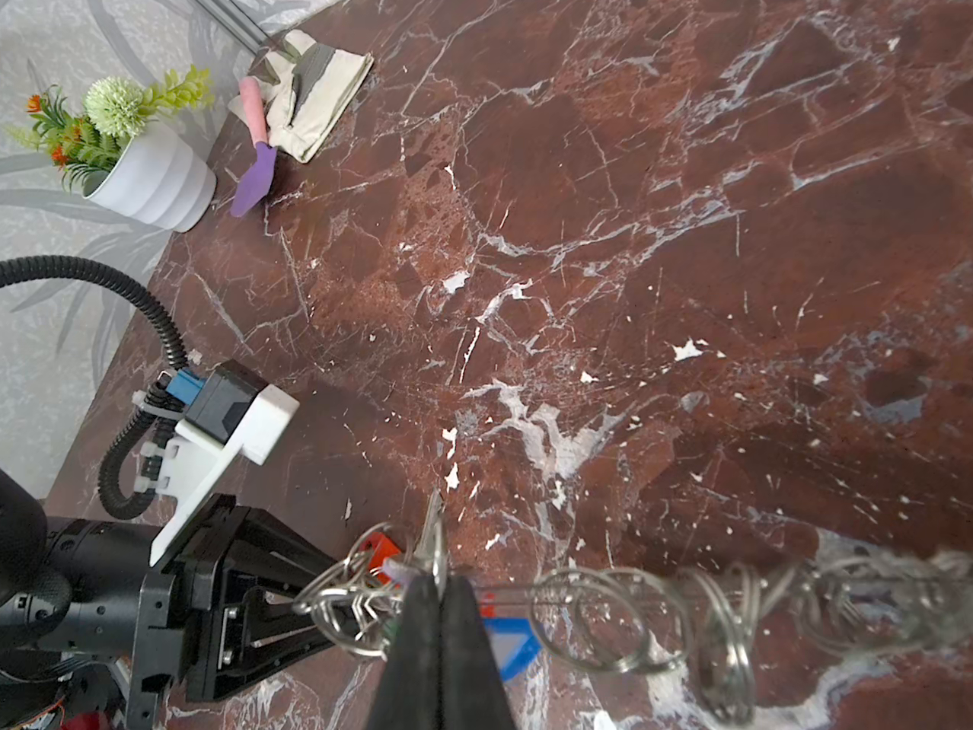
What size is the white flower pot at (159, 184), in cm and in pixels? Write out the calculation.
Real size ≈ 10.8 cm
Edges: (133, 218), (191, 149)
Apparent size = sqrt((191 - 133)^2 + (218 - 149)^2) = 90 px
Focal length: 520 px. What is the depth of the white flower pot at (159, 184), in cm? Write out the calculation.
Distance from the camera = focal length * real size / apparent size = 520 * 10.8 / 90 = 62.4 cm
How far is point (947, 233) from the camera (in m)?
0.204
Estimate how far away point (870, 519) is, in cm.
18.6
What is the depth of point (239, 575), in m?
0.247
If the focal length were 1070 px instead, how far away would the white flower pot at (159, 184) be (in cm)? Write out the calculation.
Distance from the camera = focal length * real size / apparent size = 1070 * 10.8 / 90 = 128.4 cm
